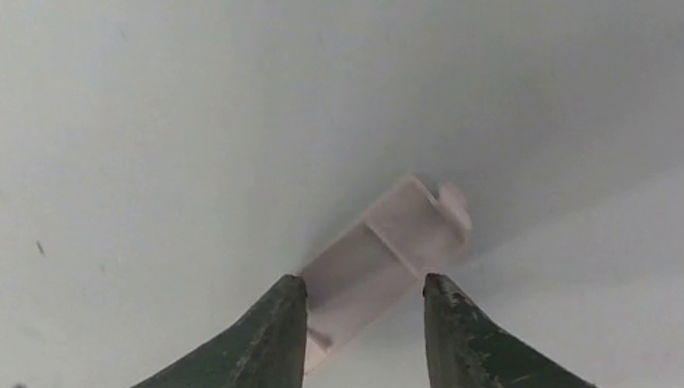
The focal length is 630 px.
**Question:** Check: the point at x=357, y=155 nearer than 200 millimeters to camera?
[1] Yes
[2] No
**Answer:** 1

**Question:** What's the distance from my viewpoint to the point at x=197, y=105?
[1] 215 millimeters
[2] 138 millimeters
[3] 89 millimeters
**Answer:** 2

**Question:** Estimate the camera's range to the point at x=275, y=384.
[1] 99 millimeters
[2] 46 millimeters
**Answer:** 1

**Question:** What's the distance to the point at x=573, y=78 from the camera position?
[1] 64 millimeters
[2] 145 millimeters
[3] 97 millimeters
[4] 43 millimeters
**Answer:** 2

